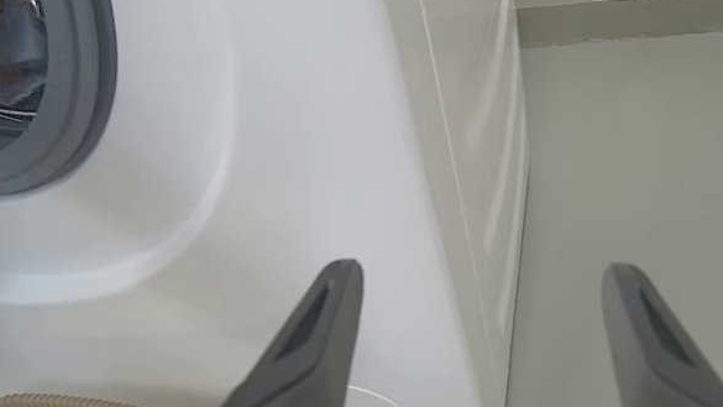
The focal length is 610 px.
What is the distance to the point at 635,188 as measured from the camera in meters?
0.650

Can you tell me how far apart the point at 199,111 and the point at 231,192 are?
4.3 cm

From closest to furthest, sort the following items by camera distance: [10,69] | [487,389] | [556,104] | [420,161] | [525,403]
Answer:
[420,161] < [10,69] < [487,389] < [525,403] < [556,104]

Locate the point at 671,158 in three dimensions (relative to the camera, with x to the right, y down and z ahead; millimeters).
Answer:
(368, -52, 669)

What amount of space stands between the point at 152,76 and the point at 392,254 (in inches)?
5.80

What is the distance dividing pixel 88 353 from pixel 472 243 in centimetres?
30.1

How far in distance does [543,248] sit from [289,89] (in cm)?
43.5

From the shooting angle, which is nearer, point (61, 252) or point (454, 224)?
point (454, 224)

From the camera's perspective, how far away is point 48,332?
472 millimetres

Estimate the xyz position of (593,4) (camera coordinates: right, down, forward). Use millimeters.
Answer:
(349, -300, 858)

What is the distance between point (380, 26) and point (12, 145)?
243mm

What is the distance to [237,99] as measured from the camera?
0.922 ft

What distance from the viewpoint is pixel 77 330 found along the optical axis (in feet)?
1.510

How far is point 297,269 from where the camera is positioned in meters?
0.353

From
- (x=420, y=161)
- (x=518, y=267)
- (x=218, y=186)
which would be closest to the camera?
(x=420, y=161)

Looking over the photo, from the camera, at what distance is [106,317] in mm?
436

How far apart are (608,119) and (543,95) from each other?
110 mm

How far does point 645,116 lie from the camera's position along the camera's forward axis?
29.00 inches

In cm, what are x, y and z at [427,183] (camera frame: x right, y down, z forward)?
(3.2, -0.9, 28.8)

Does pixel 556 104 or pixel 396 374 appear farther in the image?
pixel 556 104

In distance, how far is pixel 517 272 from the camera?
58.8 cm

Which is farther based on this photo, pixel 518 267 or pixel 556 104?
pixel 556 104

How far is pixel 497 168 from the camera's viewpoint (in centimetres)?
46.3
